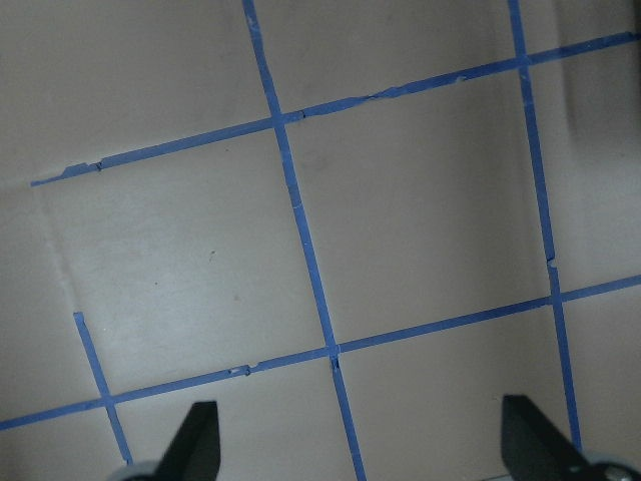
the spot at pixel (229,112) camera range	0.445 m.
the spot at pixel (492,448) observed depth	0.512 m.
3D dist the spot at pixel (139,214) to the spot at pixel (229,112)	0.135 m.
